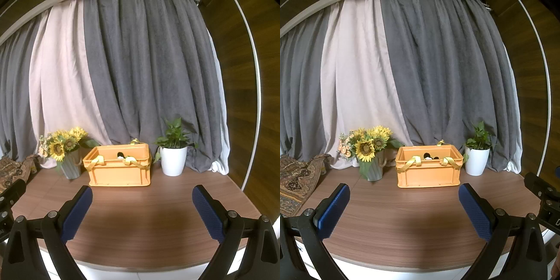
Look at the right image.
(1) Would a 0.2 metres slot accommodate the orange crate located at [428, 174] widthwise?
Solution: No
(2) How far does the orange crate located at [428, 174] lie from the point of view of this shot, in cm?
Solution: ~56.1 centimetres
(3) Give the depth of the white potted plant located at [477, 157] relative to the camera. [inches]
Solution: ~22.8 inches
